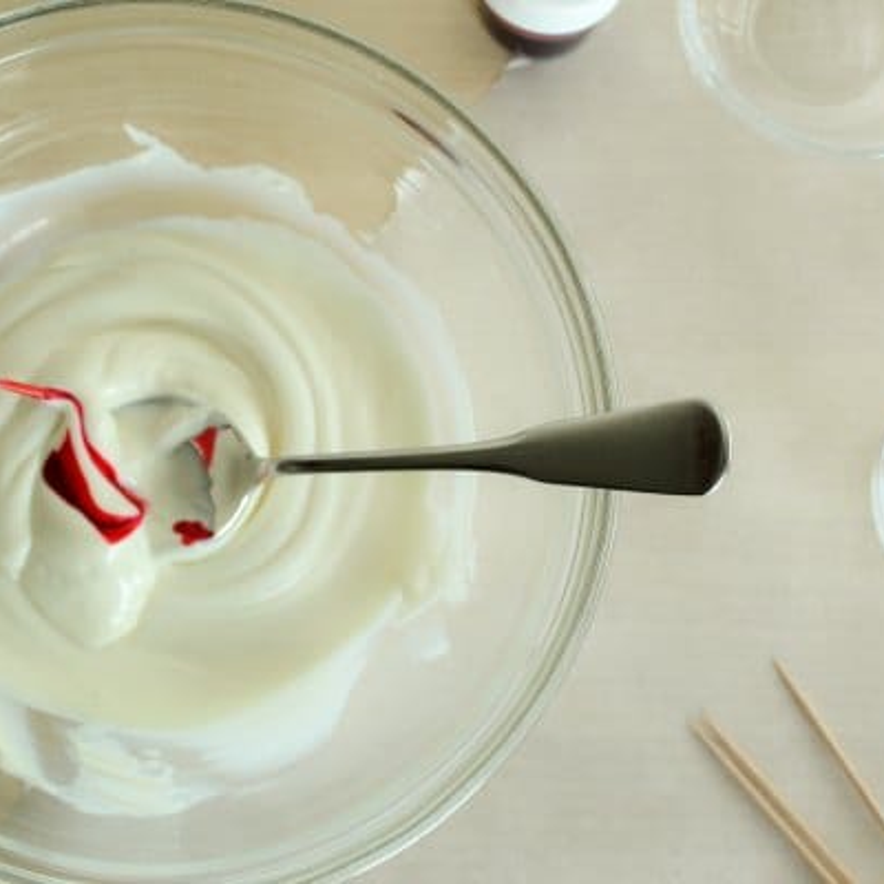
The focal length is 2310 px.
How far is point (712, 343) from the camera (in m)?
0.610
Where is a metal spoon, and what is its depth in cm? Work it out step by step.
Location: (529, 456)
Edges: (193, 460), (728, 447)
Size in the image = sqrt((728 - 193)**2 + (460 - 447)**2) = 535 px
Actual size ~ 11.8 cm
Depth = focal length * actual size / size in the image = 2310 * 11.8 / 535 = 50.9 cm
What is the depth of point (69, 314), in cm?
58.8
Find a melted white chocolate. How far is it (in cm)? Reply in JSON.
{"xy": [138, 606], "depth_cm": 58.2}
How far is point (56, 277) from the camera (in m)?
0.594
